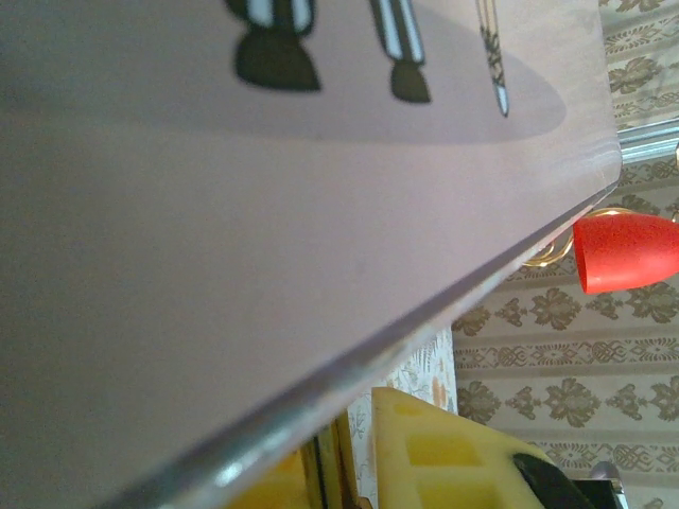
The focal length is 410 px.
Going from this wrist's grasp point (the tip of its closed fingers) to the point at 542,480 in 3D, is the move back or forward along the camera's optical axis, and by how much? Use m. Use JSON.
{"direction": "back", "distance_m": 0.038}

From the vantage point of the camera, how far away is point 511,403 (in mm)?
623

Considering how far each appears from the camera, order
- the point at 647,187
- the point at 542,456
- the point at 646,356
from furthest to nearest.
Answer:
the point at 647,187, the point at 646,356, the point at 542,456

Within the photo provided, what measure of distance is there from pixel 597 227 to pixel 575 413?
31.0 centimetres

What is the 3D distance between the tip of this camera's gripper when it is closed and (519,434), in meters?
0.616

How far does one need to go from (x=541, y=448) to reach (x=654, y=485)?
13.0cm

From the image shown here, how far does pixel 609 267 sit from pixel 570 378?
25.9 cm

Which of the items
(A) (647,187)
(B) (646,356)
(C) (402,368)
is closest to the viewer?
(C) (402,368)

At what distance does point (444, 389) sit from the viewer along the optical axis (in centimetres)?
54.1

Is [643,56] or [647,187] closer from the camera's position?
[643,56]

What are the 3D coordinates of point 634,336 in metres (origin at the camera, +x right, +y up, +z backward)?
(0.418, -0.117, -0.586)

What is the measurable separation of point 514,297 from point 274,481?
687 mm

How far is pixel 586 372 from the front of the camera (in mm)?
596

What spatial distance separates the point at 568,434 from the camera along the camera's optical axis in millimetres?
578

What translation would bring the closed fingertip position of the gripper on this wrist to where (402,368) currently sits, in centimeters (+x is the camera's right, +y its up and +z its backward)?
(5.5, -7.3, -29.8)

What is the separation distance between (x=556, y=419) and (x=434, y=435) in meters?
0.631

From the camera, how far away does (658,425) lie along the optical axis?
1.771 ft

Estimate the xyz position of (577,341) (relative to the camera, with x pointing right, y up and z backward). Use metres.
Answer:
(0.352, -0.130, -0.615)

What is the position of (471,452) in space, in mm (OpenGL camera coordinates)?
(20, -31, -64)

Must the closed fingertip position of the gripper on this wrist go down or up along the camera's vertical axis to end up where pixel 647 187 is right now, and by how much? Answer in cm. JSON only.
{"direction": "up", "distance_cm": 14.4}

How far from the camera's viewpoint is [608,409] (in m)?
0.568

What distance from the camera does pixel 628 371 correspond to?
57.4 cm

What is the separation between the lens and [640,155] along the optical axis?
66.9 centimetres

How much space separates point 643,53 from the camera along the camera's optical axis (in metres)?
0.530

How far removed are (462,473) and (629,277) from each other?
0.450 metres

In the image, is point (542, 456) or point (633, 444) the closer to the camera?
point (542, 456)

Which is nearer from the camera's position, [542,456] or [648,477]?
[542,456]
